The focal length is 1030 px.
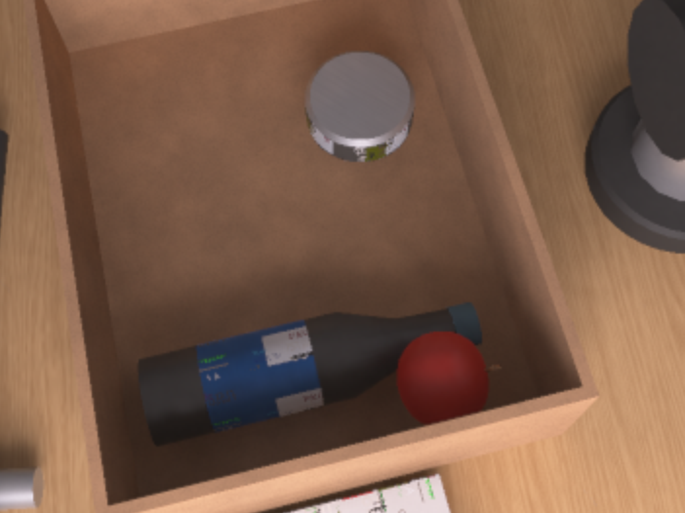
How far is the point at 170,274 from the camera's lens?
773mm

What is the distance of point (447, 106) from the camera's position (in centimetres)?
80.1

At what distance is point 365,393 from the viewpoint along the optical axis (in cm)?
74.2

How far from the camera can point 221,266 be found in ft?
2.543

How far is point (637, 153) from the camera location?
0.759m

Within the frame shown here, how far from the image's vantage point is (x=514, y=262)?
28.13 inches

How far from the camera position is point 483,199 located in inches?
29.96

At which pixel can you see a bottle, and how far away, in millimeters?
[282, 369], 687 millimeters
